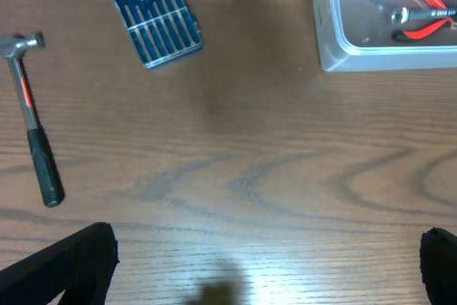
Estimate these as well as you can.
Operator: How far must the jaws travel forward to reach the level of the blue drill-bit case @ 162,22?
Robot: Looks like 29.2 cm.
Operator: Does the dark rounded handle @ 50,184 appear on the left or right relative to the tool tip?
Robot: The answer is left.
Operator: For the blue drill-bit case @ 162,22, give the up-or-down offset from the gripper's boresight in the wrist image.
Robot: Around 2.9 cm up, I think.
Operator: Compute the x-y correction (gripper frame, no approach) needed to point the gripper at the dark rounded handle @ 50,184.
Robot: It's 22.3 cm left and 11.4 cm down.
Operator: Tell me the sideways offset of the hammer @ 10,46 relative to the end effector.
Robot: Should be 27.5 cm left.
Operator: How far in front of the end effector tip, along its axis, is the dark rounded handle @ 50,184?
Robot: Something like 18.8 cm.
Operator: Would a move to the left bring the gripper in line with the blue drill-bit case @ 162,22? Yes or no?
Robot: Yes.
